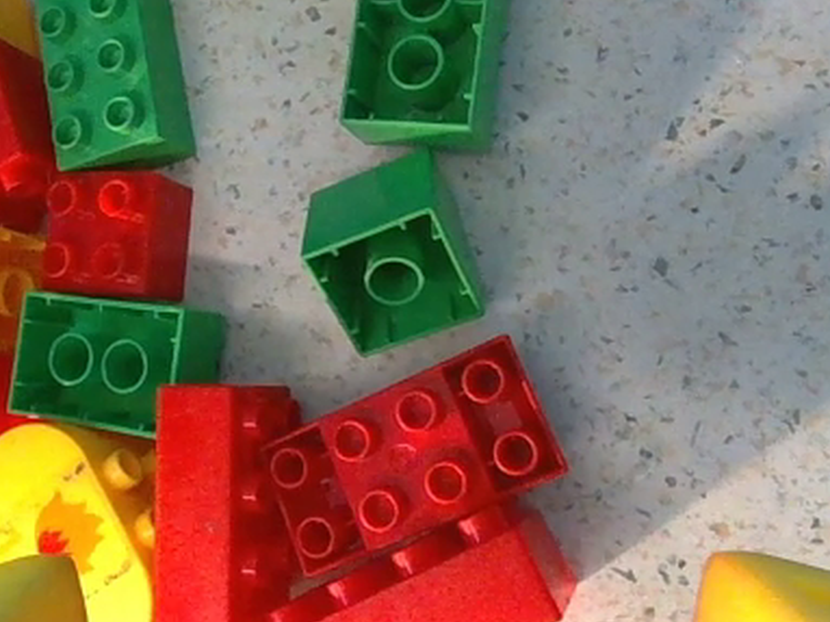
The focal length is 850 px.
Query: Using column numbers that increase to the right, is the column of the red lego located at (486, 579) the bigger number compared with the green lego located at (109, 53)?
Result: Yes
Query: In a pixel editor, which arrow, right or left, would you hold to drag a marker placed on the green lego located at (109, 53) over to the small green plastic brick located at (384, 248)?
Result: Right
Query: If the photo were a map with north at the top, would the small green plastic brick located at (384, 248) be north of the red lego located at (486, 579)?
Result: Yes
